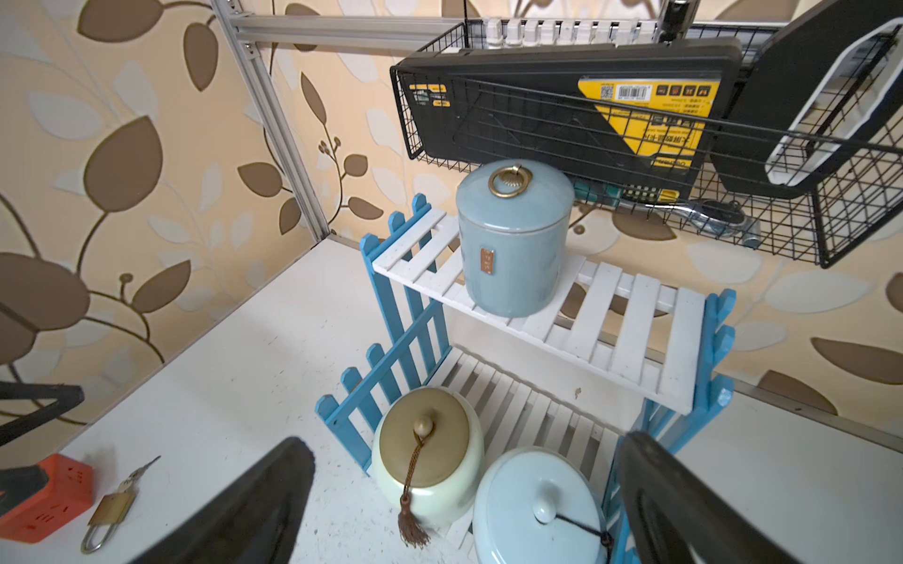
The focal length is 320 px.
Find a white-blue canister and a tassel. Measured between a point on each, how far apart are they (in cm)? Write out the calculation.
White-blue canister: at (515, 196), depth ≈ 19.9 cm
Tassel: at (415, 537), depth ≈ 33.2 cm
Gap across the image ≈ 31.4 cm
Depth gap = 33.2 − 19.9 = 13.3 cm
Straight-line distance = √(gap across the image² + depth gap²) = √(31.4² + 13.3²) = 34.1 cm
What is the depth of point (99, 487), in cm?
44.4
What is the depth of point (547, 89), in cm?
23.0
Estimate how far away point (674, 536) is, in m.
0.074
